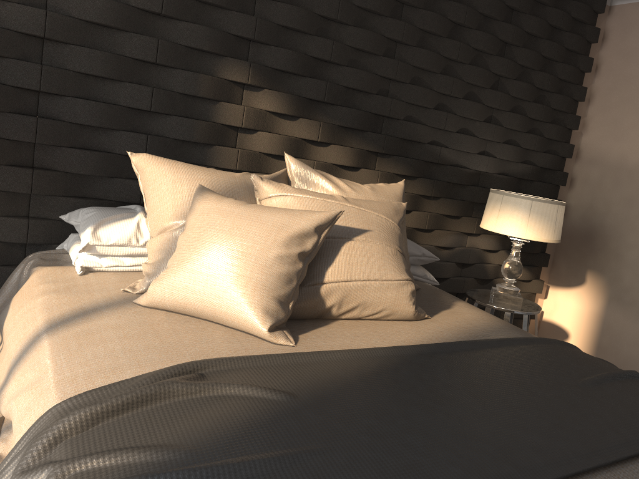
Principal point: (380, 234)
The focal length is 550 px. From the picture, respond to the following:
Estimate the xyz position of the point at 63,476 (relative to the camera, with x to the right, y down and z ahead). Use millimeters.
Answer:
(-518, 397, 900)

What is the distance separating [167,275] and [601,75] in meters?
3.43

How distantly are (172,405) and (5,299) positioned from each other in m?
1.35

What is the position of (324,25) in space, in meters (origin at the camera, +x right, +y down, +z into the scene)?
(-0.27, -1.02, 2.70)

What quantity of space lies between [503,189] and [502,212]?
589 millimetres

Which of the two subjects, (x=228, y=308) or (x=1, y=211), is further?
(x=1, y=211)

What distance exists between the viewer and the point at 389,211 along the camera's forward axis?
2.07 m

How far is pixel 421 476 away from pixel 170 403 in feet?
1.71

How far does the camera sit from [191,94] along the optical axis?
2.39m

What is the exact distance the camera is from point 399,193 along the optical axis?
96.8 inches

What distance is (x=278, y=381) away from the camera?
1261 millimetres

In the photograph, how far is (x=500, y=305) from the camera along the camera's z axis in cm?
309

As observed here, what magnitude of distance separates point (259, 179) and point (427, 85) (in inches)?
58.7

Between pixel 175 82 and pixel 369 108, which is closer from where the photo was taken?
pixel 175 82

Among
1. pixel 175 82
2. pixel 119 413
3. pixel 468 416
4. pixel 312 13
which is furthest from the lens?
pixel 312 13

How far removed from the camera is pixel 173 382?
3.71 feet

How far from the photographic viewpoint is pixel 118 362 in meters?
1.31

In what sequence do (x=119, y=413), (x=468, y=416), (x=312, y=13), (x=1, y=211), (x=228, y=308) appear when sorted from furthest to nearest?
(x=312, y=13) → (x=1, y=211) → (x=228, y=308) → (x=468, y=416) → (x=119, y=413)

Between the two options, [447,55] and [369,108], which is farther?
[447,55]

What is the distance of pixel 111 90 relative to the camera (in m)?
2.25

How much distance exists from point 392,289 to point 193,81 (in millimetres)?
1312

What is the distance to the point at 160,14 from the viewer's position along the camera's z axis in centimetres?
229

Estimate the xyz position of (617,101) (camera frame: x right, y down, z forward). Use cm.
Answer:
(164, -91, 379)
